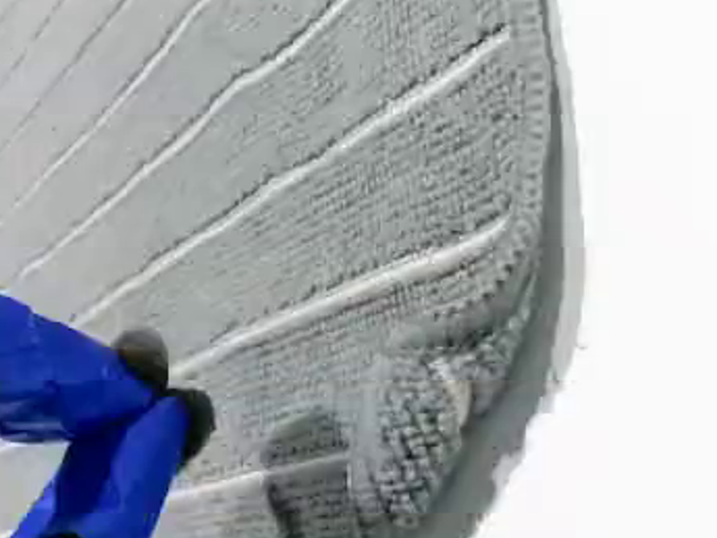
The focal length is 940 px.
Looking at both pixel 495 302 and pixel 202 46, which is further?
pixel 202 46

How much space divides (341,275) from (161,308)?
0.060m

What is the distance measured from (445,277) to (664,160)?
0.105 ft

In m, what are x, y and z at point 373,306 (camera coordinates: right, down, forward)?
(0.002, 0.006, 0.141)

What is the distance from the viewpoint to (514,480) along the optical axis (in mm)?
118

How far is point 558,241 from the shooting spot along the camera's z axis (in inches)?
4.72

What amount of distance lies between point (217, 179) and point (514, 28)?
7.3 centimetres

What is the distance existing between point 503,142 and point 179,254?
0.085 metres

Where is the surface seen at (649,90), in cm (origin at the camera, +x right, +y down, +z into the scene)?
(3.3, -2.0, 11.4)

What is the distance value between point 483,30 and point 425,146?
17 mm

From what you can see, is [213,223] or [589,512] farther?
[213,223]

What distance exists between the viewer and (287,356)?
155 mm

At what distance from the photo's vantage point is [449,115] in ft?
0.446

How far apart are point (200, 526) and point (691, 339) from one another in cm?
9.8

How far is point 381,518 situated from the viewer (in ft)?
0.412

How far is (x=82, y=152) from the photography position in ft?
0.799

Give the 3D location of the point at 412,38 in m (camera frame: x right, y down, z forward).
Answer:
(0.008, -0.035, 0.145)

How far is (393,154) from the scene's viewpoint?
144mm

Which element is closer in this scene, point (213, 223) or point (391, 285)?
point (391, 285)

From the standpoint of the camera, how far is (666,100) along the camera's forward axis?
0.369 feet

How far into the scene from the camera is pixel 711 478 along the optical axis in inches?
3.95
